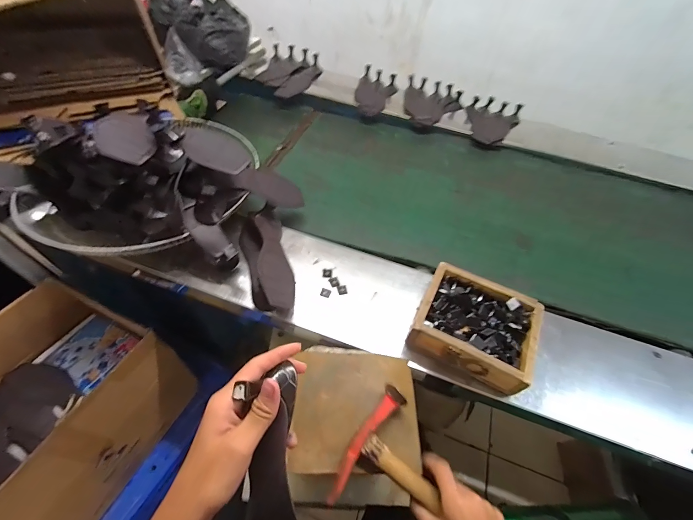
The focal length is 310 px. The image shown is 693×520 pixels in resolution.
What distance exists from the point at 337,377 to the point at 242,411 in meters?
0.193

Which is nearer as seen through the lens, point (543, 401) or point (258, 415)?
point (258, 415)

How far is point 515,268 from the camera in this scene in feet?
2.200

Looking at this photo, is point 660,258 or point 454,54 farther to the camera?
point 454,54

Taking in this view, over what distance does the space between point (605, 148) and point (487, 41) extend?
0.973 m

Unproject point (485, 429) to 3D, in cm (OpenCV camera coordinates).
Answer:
(51.9, 63.7, 116.7)

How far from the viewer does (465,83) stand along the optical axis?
1.663 metres

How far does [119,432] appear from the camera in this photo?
26.71 inches

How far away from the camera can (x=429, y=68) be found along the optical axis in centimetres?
171.3

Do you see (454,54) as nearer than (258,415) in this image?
No

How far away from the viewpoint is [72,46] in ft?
2.976

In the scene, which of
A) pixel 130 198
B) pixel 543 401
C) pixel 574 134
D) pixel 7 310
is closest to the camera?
pixel 543 401

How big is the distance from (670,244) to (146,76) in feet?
4.536

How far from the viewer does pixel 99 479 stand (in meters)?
0.672

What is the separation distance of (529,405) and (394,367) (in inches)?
9.04

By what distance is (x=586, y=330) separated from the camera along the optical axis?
22.03 inches

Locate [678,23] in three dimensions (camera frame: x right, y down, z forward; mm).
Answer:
(1666, -1183, 1561)

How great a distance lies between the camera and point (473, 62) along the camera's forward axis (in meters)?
1.643

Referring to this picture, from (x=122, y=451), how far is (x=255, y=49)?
1.315 m

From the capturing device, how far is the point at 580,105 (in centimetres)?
175.9

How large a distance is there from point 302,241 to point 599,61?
2192 millimetres

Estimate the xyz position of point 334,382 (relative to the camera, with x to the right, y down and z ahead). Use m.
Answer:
(-0.017, 0.174, 0.442)

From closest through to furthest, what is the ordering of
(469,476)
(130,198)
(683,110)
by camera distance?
(130,198)
(469,476)
(683,110)
